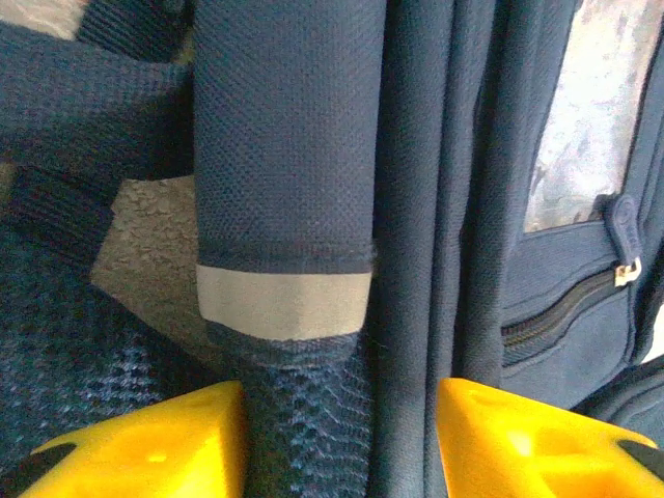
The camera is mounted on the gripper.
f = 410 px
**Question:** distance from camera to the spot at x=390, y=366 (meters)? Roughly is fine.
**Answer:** 0.09 meters

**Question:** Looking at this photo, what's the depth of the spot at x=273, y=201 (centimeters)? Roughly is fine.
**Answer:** 6 centimeters

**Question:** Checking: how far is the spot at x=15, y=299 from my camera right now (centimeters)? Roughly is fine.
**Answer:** 7 centimeters

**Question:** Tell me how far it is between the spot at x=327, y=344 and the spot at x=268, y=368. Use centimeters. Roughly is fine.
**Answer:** 1 centimeter

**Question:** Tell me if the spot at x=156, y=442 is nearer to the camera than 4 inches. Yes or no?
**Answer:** yes

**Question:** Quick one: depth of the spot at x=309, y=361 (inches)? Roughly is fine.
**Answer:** 3 inches

